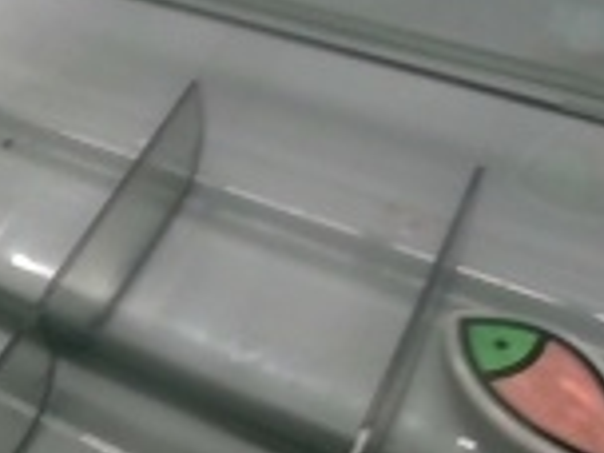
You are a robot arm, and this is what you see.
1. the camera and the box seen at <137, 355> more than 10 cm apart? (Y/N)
Y
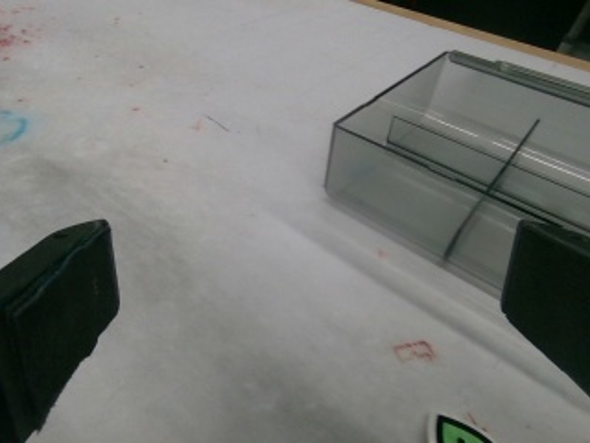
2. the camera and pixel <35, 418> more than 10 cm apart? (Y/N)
N
